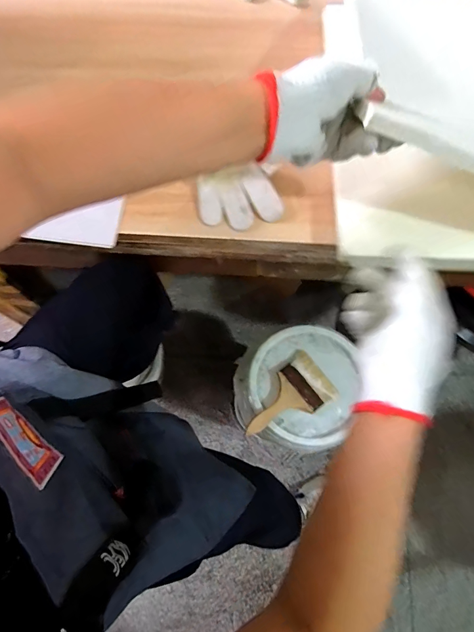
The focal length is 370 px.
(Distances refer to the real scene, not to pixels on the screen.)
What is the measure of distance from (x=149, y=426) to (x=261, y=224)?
14.18 inches

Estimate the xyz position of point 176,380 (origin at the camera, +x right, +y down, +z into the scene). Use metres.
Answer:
(-0.204, 0.217, 1.192)

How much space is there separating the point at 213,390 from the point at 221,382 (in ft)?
0.122

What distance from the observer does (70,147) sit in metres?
0.259

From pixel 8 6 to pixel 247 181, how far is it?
1.538ft

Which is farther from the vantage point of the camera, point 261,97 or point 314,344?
point 314,344

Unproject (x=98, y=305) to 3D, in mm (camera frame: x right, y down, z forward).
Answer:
(-242, -16, 625)

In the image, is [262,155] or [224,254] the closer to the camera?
[262,155]

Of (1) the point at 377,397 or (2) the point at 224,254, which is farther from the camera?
(2) the point at 224,254

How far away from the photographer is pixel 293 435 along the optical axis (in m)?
0.731

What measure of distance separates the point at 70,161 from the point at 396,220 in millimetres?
342

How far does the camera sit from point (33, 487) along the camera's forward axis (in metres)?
0.257

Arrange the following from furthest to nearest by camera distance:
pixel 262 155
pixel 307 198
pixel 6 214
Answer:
pixel 307 198 → pixel 262 155 → pixel 6 214

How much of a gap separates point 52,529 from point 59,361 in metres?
0.310

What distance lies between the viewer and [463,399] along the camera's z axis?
122.7 centimetres

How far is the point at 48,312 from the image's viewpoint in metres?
0.569

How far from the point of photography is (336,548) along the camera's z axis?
0.289 metres

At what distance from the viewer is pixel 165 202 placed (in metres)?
0.462

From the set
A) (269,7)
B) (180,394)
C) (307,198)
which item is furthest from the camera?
(180,394)

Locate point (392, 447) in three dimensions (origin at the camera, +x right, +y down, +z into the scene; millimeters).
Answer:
(128, 111, 311)

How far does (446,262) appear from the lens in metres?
0.440

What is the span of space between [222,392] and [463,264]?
2.840 ft

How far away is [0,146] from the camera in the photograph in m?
0.235
